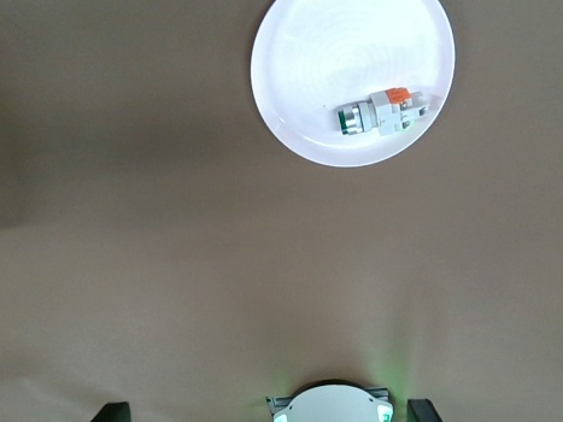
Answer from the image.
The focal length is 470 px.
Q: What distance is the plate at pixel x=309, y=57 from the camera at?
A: 43.5 cm
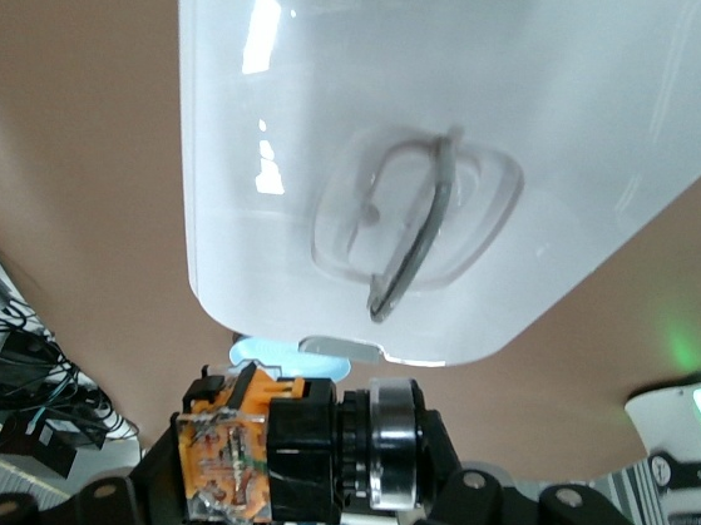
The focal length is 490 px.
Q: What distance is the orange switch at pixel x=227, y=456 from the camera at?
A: 12.8 cm
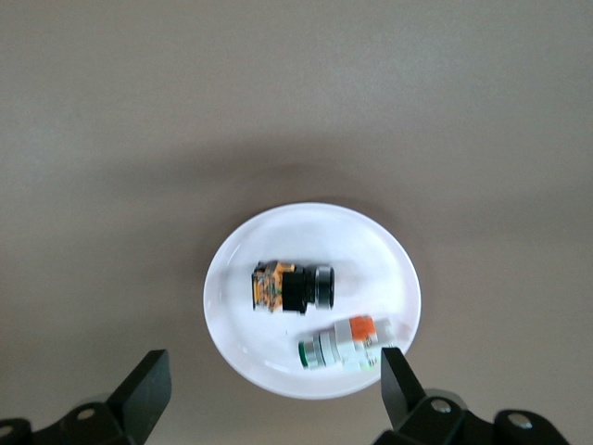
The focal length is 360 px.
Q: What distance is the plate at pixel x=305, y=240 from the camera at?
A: 30.5 cm
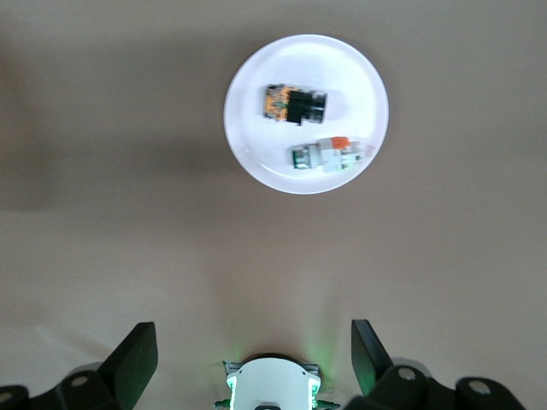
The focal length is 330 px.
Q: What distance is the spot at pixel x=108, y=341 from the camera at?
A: 64.1 cm
